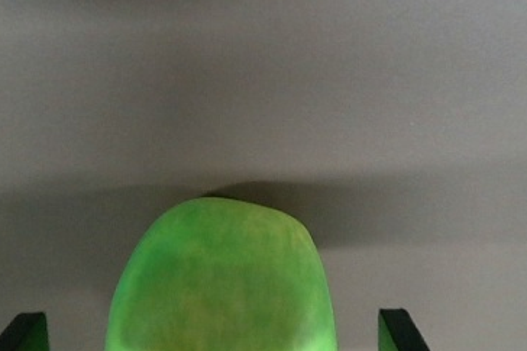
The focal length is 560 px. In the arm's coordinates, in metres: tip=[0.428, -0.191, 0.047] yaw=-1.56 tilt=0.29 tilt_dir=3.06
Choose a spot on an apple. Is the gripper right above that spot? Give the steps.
Apple: at (223, 343)
Where the gripper would land: (213, 321)
Gap right in the picture ≈ 0.003 m
Gap up in the picture ≈ -0.002 m
Picture right, in the arm's axes = (cos(yaw), sin(yaw)) = (cos(-1.56), sin(-1.56)) = (0.011, -1.000)
Picture up, in the arm's axes = (-sin(yaw), cos(yaw)) = (1.000, 0.011)
Move = gap right × picture right + gap up × picture up = 0.003 × (0.011, -1.000) + (-0.002) × (1.000, 0.011) = (-0.002, -0.003) m
Goal = tip + move = (0.428, -0.191) + (-0.002, -0.003) = (0.426, -0.194) m
Length of the move = √((-0.002)² + (-0.003)²) = 0.004 m
Lined up (within 0.02 m)? 0.004 < 0.02, so yes
